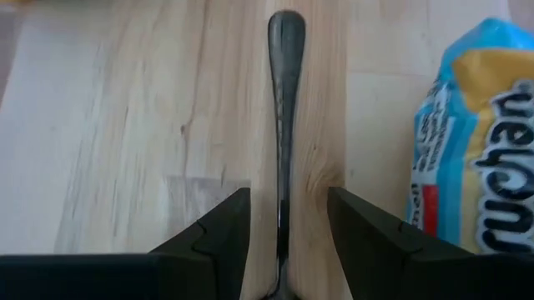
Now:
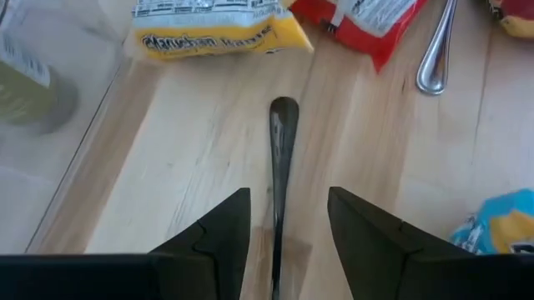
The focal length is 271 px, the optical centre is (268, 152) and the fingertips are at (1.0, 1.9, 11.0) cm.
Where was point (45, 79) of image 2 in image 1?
out of view
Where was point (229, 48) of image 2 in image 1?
out of view
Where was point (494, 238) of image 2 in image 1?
[465, 94]
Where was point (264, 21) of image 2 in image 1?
out of view
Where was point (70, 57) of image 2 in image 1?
out of view
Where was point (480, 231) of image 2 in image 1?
[446, 92]
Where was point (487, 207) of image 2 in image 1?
[448, 57]
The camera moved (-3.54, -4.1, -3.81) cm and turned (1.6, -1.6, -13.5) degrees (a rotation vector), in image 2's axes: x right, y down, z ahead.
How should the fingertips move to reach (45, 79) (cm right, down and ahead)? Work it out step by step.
Same point in image 1: out of view, so can't triangulate
Depth by eye: about 15.8 cm
Right of the camera: about -13.2 cm
Down from the camera: about -4.3 cm
Offset = (right, down, depth) - fingertips = (-13.2, -4.3, 15.8) - (1.0, 1.9, 11.0) = (-14.2, -6.2, 4.8) cm
If I closed now, would that point be between the fingertips? no
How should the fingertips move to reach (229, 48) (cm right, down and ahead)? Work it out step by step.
Same point in image 1: out of view, so can't triangulate
Depth by eye: about 15.6 cm
Right of the camera = (x - centre x) * depth / focal length = (229 - 268) * 15.6 / 271 = -2.2 cm
Down from the camera = (y - centre y) * depth / focal length = (48 - 152) * 15.6 / 271 = -6.0 cm
Offset = (right, down, depth) - fingertips = (-2.2, -6.0, 15.6) - (1.0, 1.9, 11.0) = (-3.2, -7.9, 4.6) cm
If I closed now, would that point be between the fingertips? no
